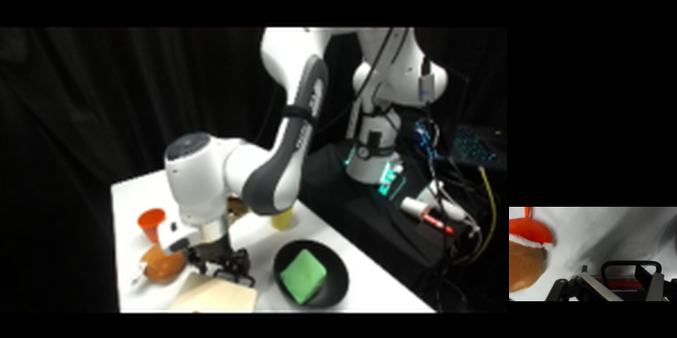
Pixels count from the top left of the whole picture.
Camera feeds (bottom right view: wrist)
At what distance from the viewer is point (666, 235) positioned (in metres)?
0.187

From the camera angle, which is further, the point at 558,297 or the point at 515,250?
the point at 515,250

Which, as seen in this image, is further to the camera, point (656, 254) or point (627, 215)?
point (656, 254)

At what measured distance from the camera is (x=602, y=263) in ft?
0.661

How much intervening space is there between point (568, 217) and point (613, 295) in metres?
0.151

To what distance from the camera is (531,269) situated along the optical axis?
145 millimetres

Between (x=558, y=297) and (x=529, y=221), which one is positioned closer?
(x=558, y=297)

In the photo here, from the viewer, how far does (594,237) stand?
0.595 ft

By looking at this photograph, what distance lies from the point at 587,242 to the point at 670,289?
0.144m

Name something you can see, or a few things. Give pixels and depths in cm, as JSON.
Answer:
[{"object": "orange plush toy", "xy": [525, 258], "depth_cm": 13.5}]

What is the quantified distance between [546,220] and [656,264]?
204 mm

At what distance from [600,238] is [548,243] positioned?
0.315ft

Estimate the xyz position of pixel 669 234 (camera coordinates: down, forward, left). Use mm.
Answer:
(-43, 186, -155)

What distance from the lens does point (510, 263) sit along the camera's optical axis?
0.124 metres

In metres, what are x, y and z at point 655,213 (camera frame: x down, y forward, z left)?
(-0.078, 0.172, -0.118)

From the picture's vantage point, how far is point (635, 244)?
190 millimetres

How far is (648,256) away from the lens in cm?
20.1

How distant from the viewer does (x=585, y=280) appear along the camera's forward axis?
0.100 metres
